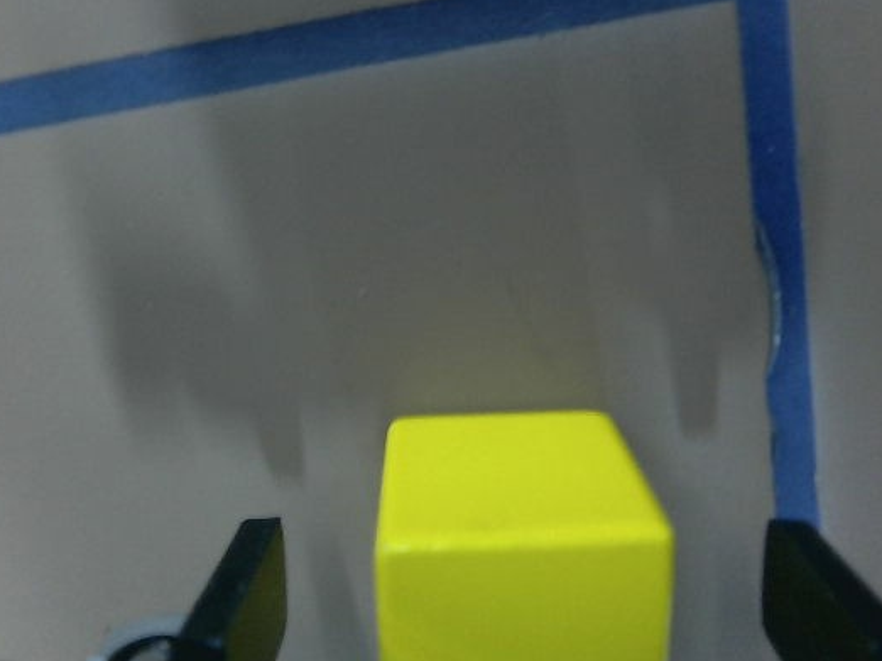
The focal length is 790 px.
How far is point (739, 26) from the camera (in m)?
0.17
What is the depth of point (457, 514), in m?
0.14
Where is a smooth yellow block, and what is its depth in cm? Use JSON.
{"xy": [526, 553], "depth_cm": 13.9}
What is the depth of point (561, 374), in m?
0.18
